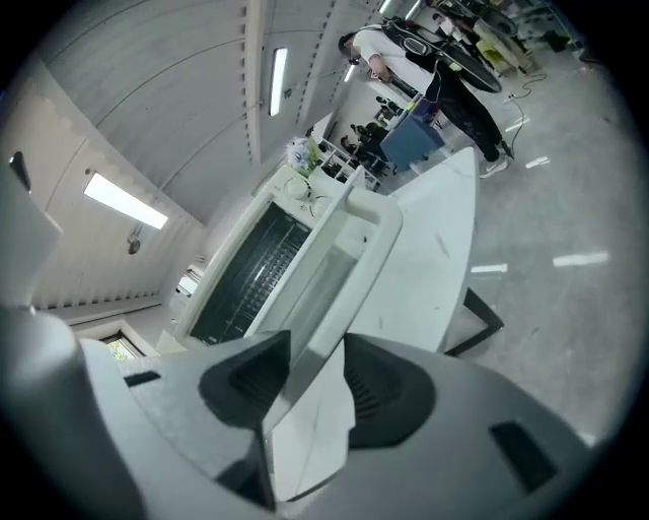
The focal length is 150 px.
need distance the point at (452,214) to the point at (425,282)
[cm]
11.1 cm
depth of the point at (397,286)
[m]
0.208 m
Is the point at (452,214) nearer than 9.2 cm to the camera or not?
No
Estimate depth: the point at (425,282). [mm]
165 mm
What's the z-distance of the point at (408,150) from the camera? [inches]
44.9 in
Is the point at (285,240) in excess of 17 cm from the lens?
Yes
